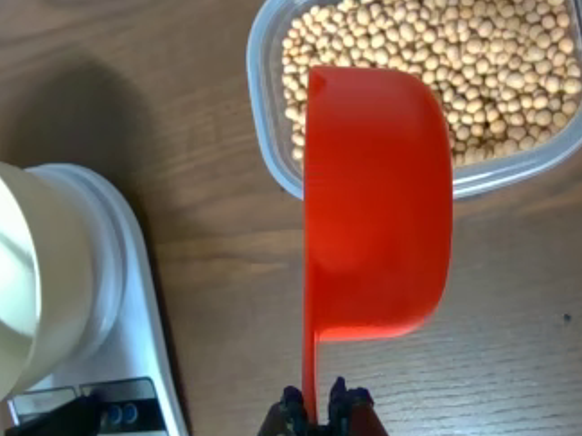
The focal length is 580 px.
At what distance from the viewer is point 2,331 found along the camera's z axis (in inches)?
16.68

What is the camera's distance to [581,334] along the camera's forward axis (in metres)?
0.295

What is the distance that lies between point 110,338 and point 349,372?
0.551 feet

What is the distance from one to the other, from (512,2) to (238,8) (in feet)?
0.597

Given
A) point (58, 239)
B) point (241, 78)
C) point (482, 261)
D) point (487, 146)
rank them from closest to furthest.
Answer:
point (487, 146) < point (482, 261) < point (58, 239) < point (241, 78)

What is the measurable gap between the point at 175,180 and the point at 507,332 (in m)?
0.234

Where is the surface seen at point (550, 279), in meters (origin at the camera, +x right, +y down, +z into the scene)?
(0.136, 0.032, 0.301)

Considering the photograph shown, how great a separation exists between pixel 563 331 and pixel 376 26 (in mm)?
183

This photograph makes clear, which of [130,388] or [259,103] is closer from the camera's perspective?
[259,103]

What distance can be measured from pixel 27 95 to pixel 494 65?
357 millimetres

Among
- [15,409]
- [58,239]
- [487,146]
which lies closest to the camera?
[487,146]

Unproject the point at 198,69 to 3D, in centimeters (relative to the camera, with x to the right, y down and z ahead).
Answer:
(-6.1, -9.9, 39.3)

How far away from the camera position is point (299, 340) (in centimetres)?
36.5

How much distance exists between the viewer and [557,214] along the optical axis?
299 millimetres

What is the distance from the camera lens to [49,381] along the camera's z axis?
16.92 inches

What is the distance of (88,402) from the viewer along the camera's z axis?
15.79 inches

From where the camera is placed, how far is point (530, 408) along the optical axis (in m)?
0.306

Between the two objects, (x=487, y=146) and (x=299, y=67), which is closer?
(x=487, y=146)

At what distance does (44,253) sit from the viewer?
32.6 cm

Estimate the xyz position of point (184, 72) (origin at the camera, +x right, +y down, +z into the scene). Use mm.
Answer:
(-72, -98, 398)

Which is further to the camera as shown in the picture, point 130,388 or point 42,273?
point 130,388

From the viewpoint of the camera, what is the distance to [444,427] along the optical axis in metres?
0.326

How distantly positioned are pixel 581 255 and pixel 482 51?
0.116 meters
